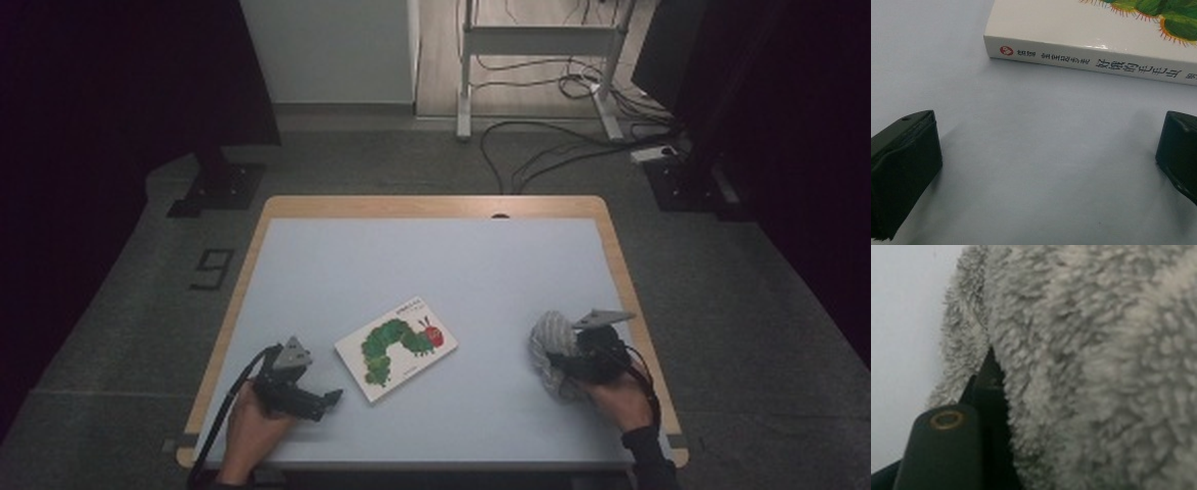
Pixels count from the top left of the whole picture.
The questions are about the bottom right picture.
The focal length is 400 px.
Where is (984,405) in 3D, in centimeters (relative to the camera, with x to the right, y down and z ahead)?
(-0.9, 0.7, 7.8)

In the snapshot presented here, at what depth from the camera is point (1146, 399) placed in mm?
60

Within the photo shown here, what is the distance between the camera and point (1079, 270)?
68 millimetres

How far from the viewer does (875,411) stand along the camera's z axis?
13.6 cm

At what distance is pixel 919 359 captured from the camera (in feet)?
0.46

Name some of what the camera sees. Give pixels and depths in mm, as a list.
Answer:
- cloth [1142,292]: 65 mm

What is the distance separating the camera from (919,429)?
0.07 m

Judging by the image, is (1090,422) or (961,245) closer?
(1090,422)

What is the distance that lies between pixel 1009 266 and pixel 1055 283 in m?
0.01

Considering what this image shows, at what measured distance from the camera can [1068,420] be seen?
2.65 inches

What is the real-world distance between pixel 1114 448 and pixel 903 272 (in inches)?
4.62

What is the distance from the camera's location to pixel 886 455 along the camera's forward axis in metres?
0.13

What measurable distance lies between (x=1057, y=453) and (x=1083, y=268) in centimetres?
3.2

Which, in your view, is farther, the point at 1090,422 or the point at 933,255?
the point at 933,255

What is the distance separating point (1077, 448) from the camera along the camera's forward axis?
6.6 centimetres

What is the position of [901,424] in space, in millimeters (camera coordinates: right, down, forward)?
(-41, 17, 133)

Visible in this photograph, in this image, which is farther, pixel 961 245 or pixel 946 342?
pixel 961 245
